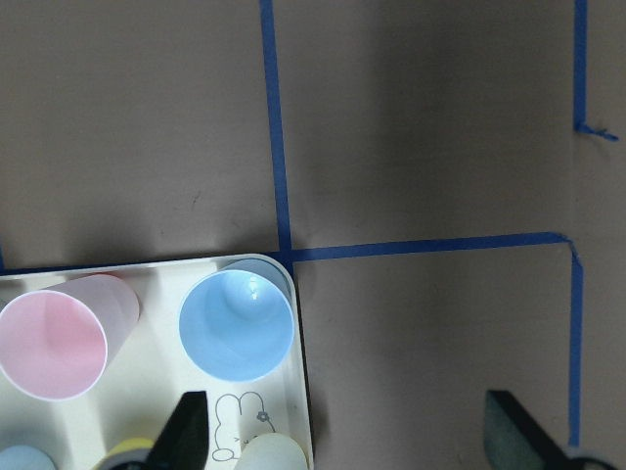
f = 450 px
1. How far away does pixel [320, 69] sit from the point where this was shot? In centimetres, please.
Roughly 35.1 centimetres
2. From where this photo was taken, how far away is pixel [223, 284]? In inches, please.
Roughly 14.7 inches
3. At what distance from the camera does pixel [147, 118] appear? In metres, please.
Roughly 0.356 metres
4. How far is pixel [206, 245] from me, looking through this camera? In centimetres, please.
Roughly 37.3 centimetres
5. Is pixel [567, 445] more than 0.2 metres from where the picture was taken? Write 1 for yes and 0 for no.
1
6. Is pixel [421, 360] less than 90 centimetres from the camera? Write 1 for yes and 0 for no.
1
